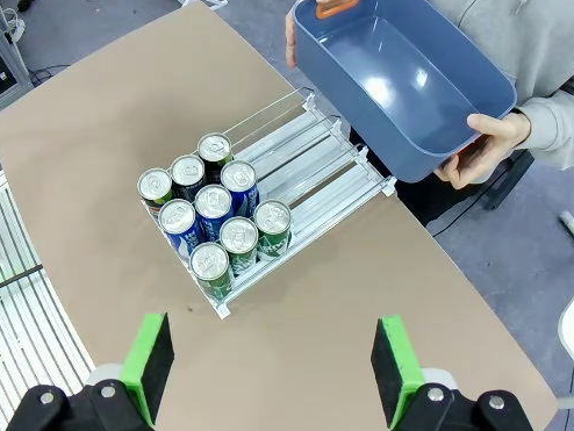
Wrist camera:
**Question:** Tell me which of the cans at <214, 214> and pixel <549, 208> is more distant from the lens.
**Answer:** Pixel <549, 208> is further away.

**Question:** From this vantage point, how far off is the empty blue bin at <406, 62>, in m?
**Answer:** Its depth is about 0.589 meters.

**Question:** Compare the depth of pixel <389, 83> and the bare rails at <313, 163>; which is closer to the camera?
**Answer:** Pixel <389, 83> is in front.

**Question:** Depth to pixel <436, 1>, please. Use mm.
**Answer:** Close to 551 millimeters.

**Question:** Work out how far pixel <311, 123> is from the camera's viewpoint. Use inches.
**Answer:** 31.0 inches or so.

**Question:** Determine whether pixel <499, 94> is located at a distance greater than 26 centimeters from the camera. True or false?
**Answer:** true

